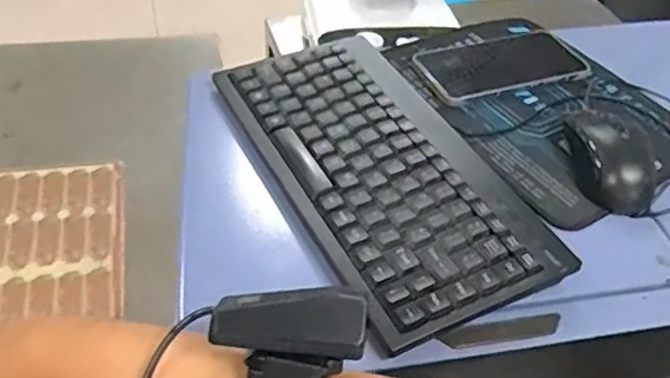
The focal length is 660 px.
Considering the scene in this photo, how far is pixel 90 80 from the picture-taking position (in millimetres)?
1024

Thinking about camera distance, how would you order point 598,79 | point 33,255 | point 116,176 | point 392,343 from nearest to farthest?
point 392,343 < point 598,79 < point 33,255 < point 116,176

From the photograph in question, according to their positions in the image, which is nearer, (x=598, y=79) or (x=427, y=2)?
(x=598, y=79)

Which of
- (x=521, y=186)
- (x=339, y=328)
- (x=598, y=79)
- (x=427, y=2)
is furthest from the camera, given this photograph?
(x=427, y=2)

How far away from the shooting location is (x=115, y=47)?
1070 millimetres

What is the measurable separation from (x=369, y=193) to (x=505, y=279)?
0.363 feet

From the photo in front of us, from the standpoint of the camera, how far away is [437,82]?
0.59 m

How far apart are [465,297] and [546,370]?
66mm

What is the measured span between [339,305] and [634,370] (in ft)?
0.72

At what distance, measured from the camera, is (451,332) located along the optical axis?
407 mm

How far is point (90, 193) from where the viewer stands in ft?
2.79

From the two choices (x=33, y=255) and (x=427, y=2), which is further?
(x=427, y=2)

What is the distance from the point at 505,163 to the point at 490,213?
0.308 ft

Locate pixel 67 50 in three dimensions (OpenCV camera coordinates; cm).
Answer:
(-42.7, -22.2, 104.9)

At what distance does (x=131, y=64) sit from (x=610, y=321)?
852 millimetres

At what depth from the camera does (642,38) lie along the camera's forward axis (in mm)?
707

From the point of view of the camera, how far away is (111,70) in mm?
1036

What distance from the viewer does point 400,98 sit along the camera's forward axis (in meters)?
0.54

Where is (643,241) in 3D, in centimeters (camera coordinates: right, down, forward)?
(22.8, 3.9, 48.5)

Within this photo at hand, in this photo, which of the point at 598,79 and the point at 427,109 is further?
the point at 598,79

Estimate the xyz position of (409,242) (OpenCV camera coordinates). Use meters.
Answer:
(0.049, 0.035, 0.432)

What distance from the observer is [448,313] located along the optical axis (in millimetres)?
399

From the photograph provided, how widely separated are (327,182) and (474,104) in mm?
182
